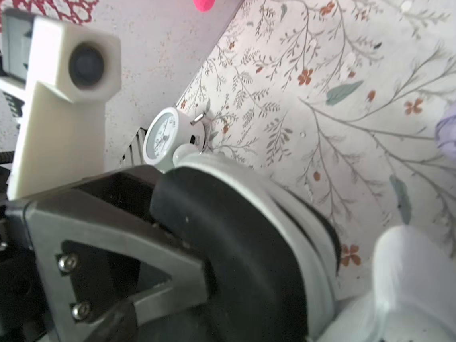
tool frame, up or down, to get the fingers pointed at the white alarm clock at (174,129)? down
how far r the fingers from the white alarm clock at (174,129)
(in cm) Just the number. 27.7
